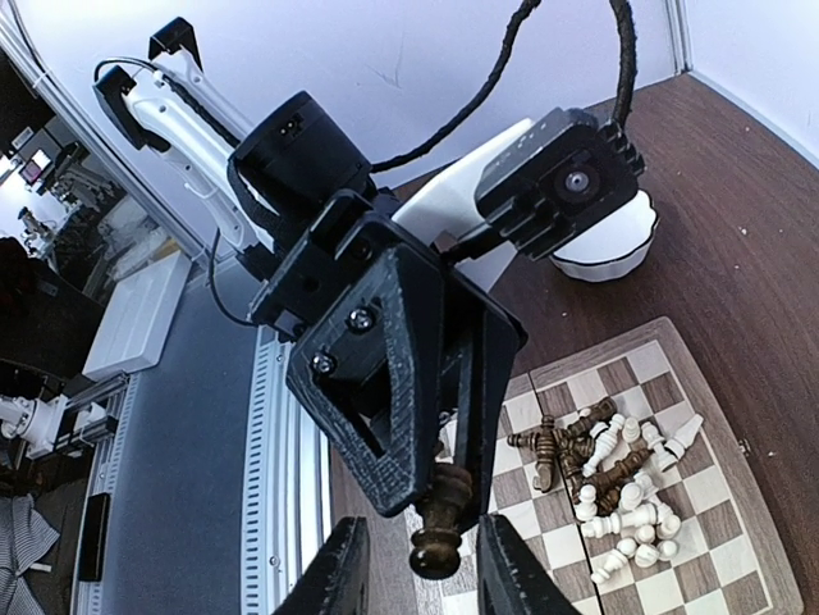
Measured sideways from the fingers, the position of the white pawn @ (607, 441) is 147 millimetres to the right.
The approach depth from the fingertips to the white pawn @ (607, 441) is about 175 millimetres.
